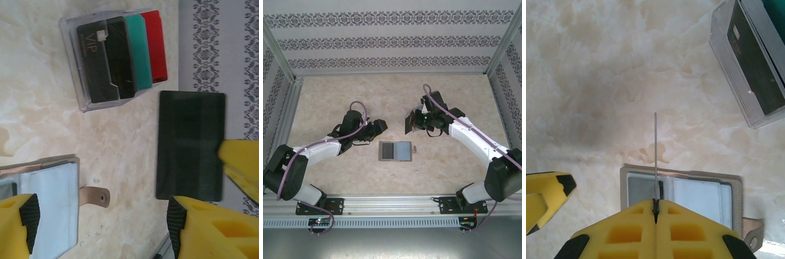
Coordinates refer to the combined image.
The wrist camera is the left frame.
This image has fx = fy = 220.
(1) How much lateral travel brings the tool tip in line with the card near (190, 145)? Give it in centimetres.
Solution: right 7
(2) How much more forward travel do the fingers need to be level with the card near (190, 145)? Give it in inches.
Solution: 3
